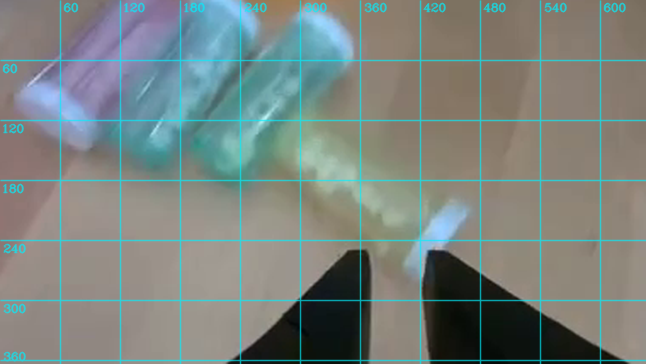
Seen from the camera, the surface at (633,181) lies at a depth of 20.0 centimetres.
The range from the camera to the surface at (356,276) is 9.2 centimetres.
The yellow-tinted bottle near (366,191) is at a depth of 19.3 centimetres.
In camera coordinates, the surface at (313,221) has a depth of 18.7 centimetres.
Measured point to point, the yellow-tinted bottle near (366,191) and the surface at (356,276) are 10.2 centimetres apart.
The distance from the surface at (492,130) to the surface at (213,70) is 10.4 centimetres.
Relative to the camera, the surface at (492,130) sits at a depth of 20.6 centimetres.
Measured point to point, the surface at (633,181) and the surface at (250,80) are 14.5 centimetres apart.
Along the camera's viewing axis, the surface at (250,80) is 18.9 centimetres out.
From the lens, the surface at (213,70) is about 18.8 centimetres away.
